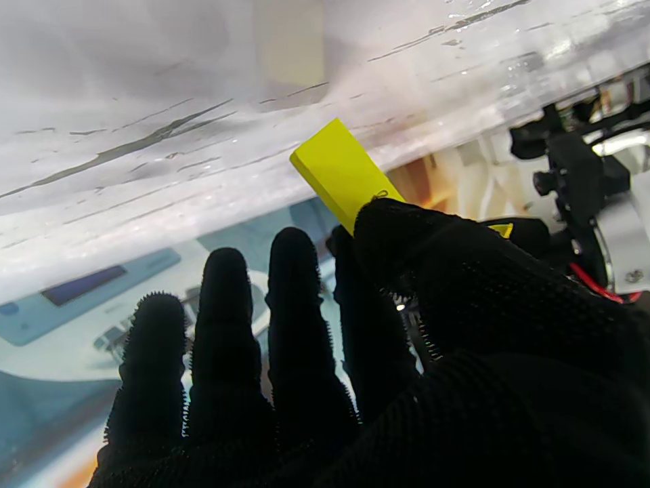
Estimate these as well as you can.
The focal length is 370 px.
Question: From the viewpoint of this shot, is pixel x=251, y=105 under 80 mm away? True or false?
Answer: false

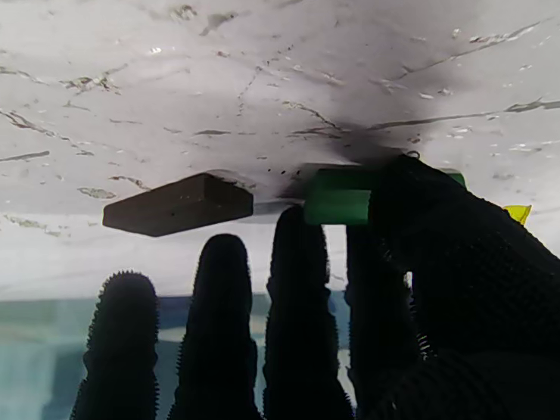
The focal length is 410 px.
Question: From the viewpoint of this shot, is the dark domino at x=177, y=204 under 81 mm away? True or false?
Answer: false

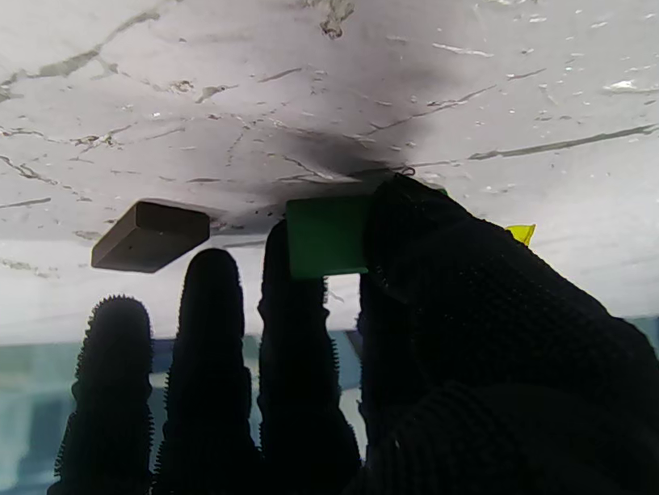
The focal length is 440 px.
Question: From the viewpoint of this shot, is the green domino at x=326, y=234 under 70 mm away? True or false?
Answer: false

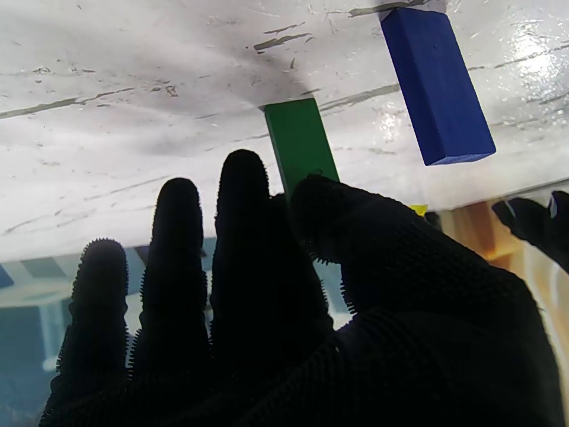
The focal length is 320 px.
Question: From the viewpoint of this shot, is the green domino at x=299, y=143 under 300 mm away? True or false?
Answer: true

